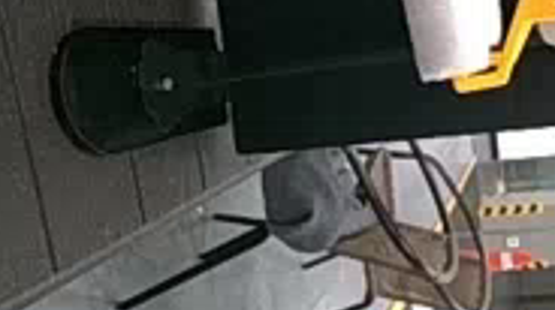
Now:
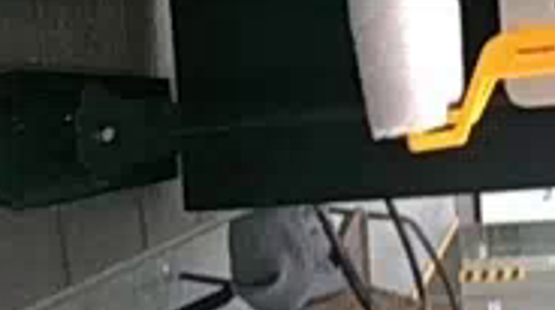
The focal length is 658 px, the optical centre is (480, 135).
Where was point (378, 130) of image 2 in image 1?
[427, 74]
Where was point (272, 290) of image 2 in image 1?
[306, 228]
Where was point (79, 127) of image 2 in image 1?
[143, 78]
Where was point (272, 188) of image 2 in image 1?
[319, 130]
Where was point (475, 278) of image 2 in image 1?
[493, 213]
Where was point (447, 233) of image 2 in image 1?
[466, 170]
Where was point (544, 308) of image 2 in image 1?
out of view
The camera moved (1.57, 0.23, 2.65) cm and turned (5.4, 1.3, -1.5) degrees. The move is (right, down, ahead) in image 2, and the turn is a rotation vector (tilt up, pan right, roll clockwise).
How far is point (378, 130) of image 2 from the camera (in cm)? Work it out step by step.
Same point in image 1: (427, 74)
Lens distortion: small
With the camera's turn undone = (427, 74) rotated by (-5.4, -1.3, 1.5) degrees = (413, 135)
Parallax in x = 413 - 378 = 35 px
Pixels from centre = 413 - 480 = -67 px
Depth = (focal length × move right - pixels from centre × move ahead) / parallax = (658 × 1.57 - (-67) × 2.65) / 35 = (1033.06 - (-177.55)) / 35 = 1210.61 / 35 = 34.6 cm
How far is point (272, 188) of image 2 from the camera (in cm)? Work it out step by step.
Same point in image 1: (319, 130)
Lens distortion: small
With the camera's turn undone = (319, 130) rotated by (-5.4, -1.3, 1.5) degrees = (302, 188)
Parallax in x = 302 - 272 = 30 px
Pixels from centre = 302 - 480 = -178 px
Depth = (focal length × move right - pixels from centre × move ahead) / parallax = (658 × 1.57 - (-178) × 2.65) / 30 = (1033.06 - (-471.7)) / 30 = 1504.76 / 30 = 50.2 cm
